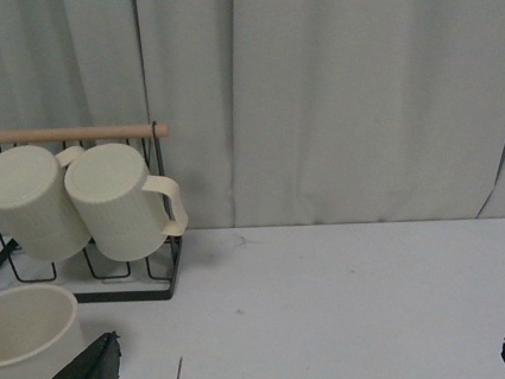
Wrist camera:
- measured fingertip distance to the cup at pixel (x=115, y=194): 0.352 metres
